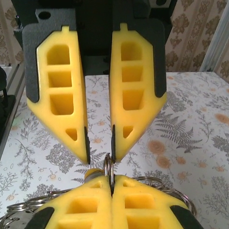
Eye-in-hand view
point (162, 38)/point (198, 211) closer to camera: point (162, 38)
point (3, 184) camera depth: 31.4 centimetres
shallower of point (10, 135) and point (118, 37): point (118, 37)
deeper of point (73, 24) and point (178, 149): point (178, 149)
